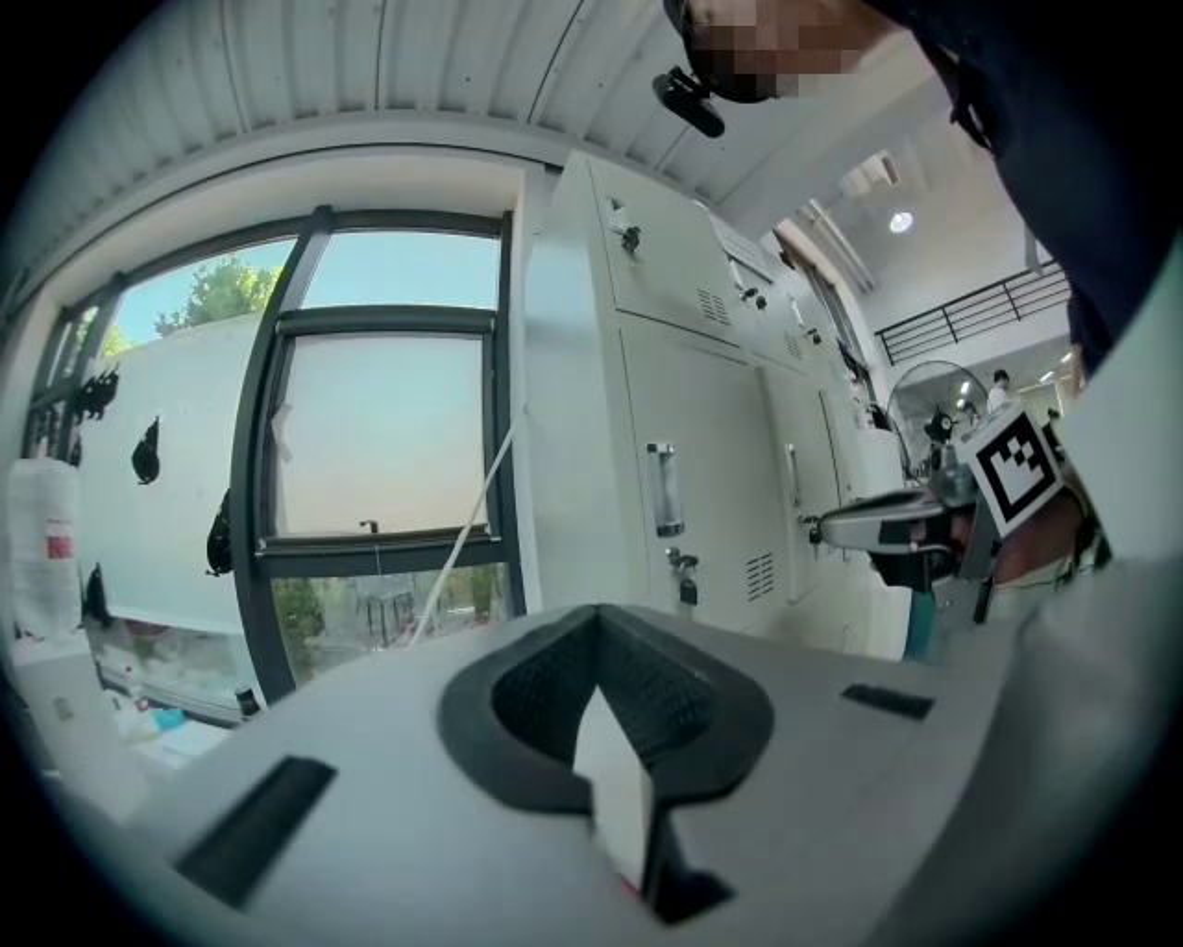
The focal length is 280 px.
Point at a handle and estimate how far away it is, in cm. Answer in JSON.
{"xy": [662, 459], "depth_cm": 31.6}
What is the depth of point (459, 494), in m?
0.854
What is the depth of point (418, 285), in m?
0.917
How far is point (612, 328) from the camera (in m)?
0.319
